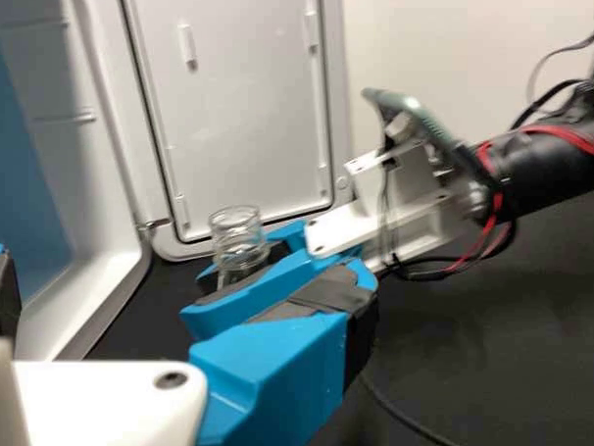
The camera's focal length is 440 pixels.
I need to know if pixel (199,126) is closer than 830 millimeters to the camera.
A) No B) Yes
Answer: B
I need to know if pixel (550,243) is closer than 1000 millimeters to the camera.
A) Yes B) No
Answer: A
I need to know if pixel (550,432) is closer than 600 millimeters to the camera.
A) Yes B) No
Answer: A
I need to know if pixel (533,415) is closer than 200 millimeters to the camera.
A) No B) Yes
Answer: A
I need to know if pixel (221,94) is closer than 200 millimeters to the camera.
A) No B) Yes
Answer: A
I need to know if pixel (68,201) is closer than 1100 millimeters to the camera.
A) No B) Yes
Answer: B
